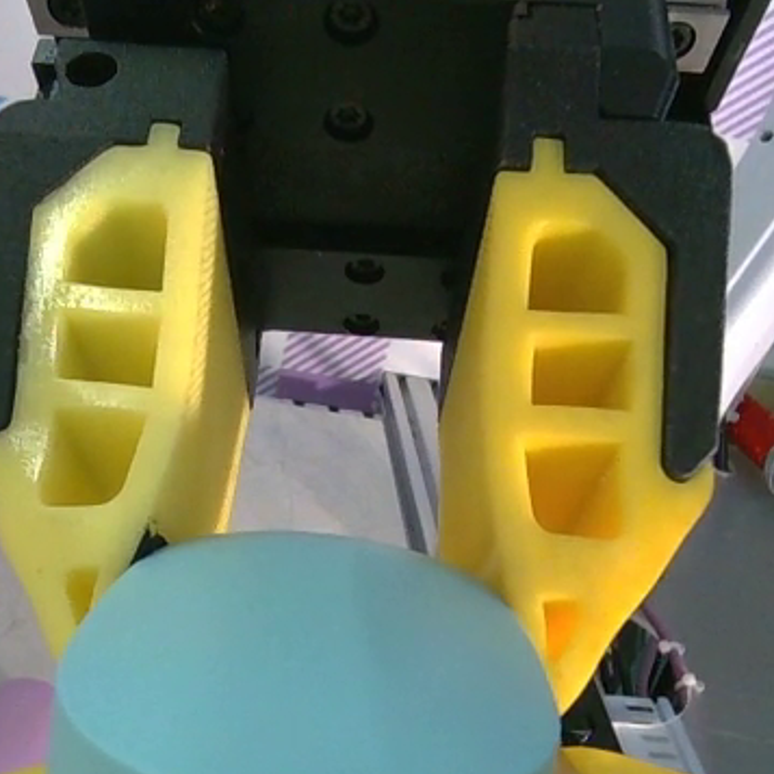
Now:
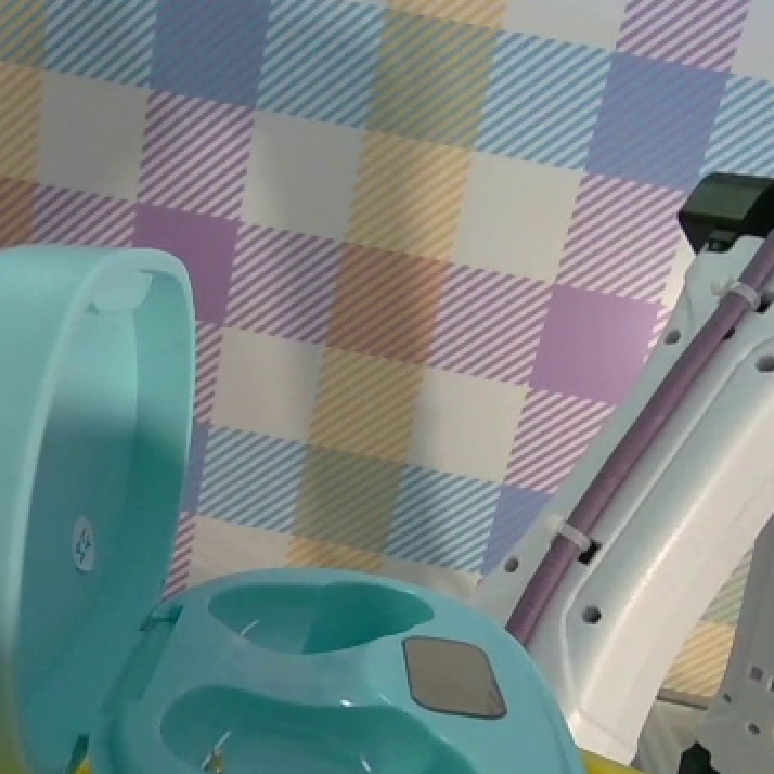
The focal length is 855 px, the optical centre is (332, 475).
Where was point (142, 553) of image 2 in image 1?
moved
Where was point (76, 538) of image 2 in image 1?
moved
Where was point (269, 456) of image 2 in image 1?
hidden
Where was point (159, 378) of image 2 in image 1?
moved
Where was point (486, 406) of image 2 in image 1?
hidden
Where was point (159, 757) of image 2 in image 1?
moved
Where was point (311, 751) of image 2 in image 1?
moved
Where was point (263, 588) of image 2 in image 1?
moved
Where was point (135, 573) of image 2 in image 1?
moved
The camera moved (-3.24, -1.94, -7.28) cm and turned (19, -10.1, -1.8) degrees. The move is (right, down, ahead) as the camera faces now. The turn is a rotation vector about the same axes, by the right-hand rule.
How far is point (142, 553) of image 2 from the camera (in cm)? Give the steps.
Same point in image 1: it moved, so can't triangulate
Depth ≈ 9.6 cm
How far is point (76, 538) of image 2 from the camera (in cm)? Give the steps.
Same point in image 1: it moved, so can't triangulate
Depth ≈ 8.2 cm
